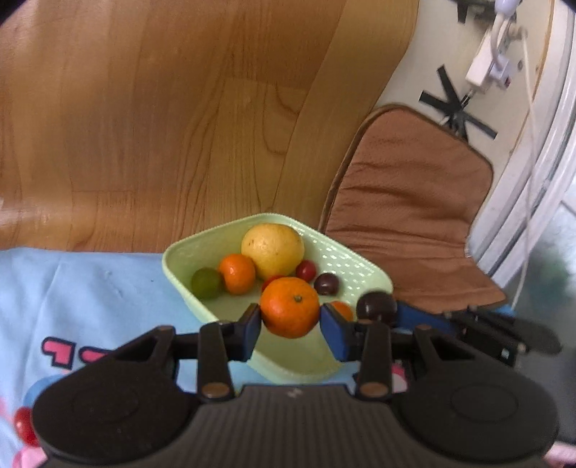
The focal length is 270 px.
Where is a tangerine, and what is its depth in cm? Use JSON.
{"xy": [288, 302], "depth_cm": 14.3}
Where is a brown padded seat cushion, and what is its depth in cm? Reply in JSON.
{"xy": [410, 187], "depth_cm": 37.0}
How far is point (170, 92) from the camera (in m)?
0.209
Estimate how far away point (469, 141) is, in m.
0.374
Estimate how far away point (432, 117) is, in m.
0.323
